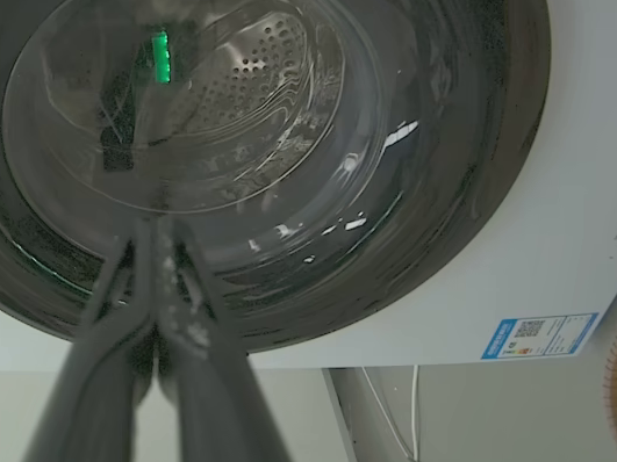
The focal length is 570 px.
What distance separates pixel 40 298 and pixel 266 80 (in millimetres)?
276

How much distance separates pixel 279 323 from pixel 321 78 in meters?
0.238

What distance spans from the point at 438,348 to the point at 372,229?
0.219 m

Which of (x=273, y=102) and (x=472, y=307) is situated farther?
(x=472, y=307)

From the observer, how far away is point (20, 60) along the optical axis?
34.4 centimetres

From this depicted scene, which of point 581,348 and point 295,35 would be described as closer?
point 295,35

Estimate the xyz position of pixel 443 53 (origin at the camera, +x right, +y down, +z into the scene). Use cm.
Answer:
(8.8, -12.0, 41.6)

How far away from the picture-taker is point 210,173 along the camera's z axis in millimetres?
506

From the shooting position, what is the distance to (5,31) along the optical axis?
1.052 feet

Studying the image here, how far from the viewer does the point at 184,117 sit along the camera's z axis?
46.5 cm

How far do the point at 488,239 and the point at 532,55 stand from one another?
19.6 cm

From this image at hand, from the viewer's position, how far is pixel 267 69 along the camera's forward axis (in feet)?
1.460

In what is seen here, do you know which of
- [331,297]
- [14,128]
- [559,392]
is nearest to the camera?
[14,128]

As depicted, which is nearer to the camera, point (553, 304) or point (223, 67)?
point (223, 67)

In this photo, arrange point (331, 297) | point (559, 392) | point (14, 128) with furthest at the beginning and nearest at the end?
point (559, 392)
point (331, 297)
point (14, 128)

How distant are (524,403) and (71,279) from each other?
0.653 m

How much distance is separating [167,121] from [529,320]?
45.2cm

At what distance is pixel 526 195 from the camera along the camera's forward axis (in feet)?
1.902

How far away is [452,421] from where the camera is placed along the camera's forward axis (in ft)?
3.480

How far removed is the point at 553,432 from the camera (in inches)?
32.55

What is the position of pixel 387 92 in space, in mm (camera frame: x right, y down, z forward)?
(54, -100, 432)

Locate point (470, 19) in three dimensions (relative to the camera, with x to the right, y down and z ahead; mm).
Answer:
(101, -138, 401)

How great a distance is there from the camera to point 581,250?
64.7cm
